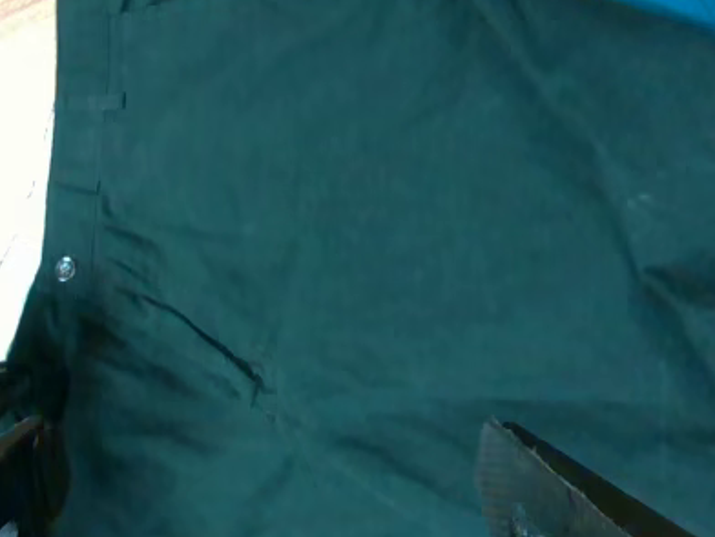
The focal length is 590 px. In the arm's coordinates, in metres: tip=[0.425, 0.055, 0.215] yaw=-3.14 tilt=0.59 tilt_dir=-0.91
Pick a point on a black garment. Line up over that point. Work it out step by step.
Black garment: at (442, 205)
Where the gripper would land: (442, 311)
Gap right in the image: about 0.000 m
Gap up in the image: about 0.054 m
Image right, in the arm's axes = (cos(yaw), sin(yaw)) = (cos(-3.14), sin(-3.14)) = (-1.000, -0.002)
Image up, in the arm's axes = (-sin(yaw), cos(yaw)) = (0.002, -1.000)
Move = gap right * image right + gap up * image up = 0.000 * (-1.000, -0.002) + 0.054 * (0.002, -1.000) = (0.000, -0.054) m
Target = tip + move = (0.425, 0.055) + (0.000, -0.054) = (0.425, 0.001) m
Distance to move = sqrt(0.000^2 + (-0.054)^2) = 0.054 m
Lined up before the move (within 0.02 m)? 0.054 >= 0.02, so no
